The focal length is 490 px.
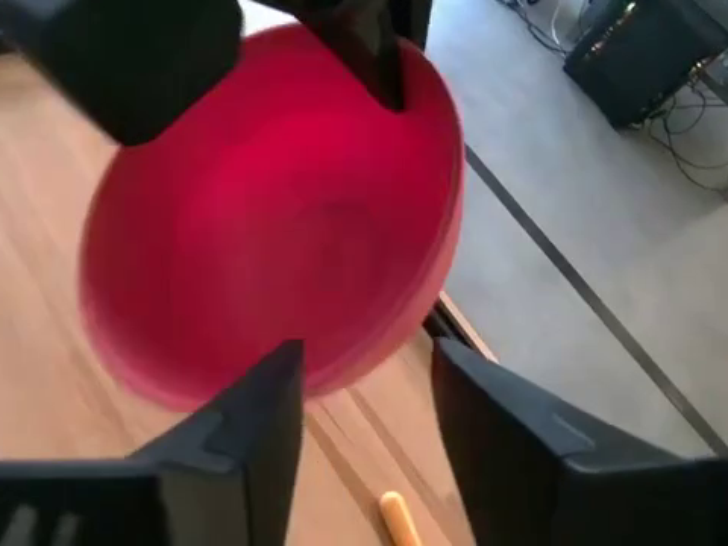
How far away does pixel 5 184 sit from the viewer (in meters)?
0.36

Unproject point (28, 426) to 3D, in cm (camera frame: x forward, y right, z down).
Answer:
(29.4, -21.4, 9.8)

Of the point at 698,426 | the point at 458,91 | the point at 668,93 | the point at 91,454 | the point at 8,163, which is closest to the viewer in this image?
the point at 91,454

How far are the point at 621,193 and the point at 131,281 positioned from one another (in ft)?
8.04

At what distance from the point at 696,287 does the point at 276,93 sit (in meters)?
2.39

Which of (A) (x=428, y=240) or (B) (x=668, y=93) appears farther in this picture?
(B) (x=668, y=93)

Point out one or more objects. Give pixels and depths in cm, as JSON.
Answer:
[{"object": "yellow spoon handle", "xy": [399, 520], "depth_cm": 35.0}]

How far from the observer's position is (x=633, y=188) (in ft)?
7.66

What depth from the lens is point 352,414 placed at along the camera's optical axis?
38.2 centimetres

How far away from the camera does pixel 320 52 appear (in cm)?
20.5

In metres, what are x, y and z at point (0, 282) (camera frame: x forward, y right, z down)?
(0.327, -0.258, 0.007)

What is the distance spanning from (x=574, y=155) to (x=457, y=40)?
0.80 metres

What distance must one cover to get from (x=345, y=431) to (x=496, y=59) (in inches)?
98.14

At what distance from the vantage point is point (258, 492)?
6.4 cm

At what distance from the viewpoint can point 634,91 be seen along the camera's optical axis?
245.0 centimetres

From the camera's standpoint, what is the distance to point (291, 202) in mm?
226

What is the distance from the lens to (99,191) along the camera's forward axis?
0.20m

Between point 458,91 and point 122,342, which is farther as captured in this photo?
point 458,91
